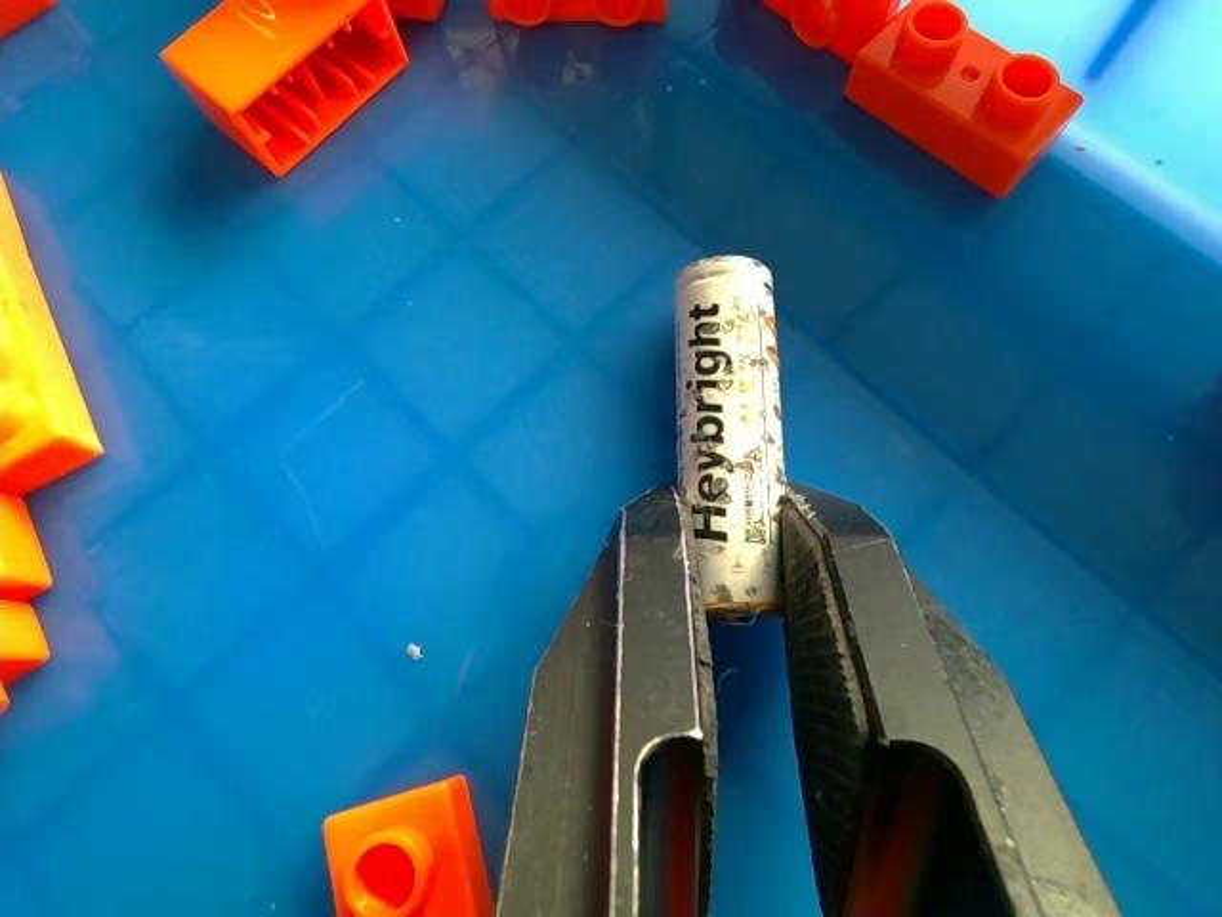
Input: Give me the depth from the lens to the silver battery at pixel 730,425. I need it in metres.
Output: I'd estimate 0.097 metres.
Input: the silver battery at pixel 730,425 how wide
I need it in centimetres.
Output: About 1.3 centimetres across.
